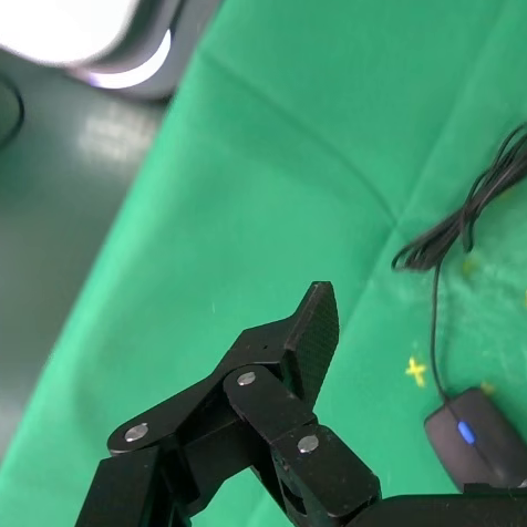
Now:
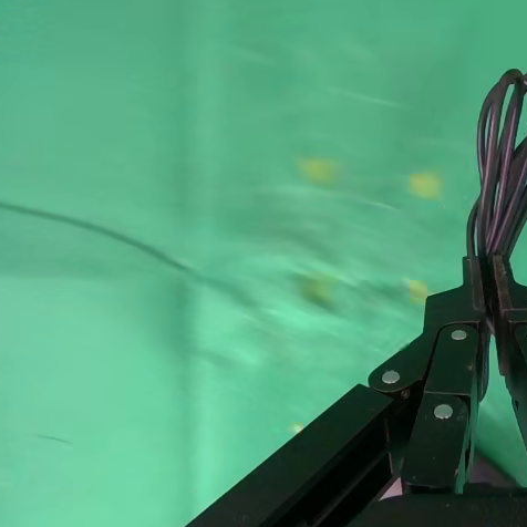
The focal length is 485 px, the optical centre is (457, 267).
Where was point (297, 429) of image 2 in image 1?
[411, 363]
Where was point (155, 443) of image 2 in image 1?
hidden
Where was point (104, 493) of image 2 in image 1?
hidden
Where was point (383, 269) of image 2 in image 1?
[515, 274]
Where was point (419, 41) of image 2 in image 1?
out of view
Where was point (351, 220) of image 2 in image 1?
[510, 233]
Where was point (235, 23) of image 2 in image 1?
[500, 77]
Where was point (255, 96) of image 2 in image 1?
[490, 127]
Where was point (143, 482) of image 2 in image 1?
hidden
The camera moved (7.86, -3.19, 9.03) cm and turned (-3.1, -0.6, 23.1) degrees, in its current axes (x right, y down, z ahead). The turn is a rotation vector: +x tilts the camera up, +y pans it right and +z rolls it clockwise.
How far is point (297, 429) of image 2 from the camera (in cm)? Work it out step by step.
Same point in image 1: (411, 363)
Lens distortion: small
With the camera's turn undone = (411, 363) rotated by (3.1, 0.6, -23.1) degrees = (452, 346)
Shift in x = 452 − 297 = 155 px
Pixels from centre = 452 − 457 = -5 px
Depth = (focal length × move right − pixels from centre × move ahead) / shift = (485 × 7.86 − (-5) × 9.03) / 155 = (3812.1 − (-45.15)) / 155 = 3857.25 / 155 = 24.9 cm
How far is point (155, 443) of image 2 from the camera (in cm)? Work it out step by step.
Same point in image 1: hidden, so can't triangulate
Depth by eye ≈ 23.8 cm
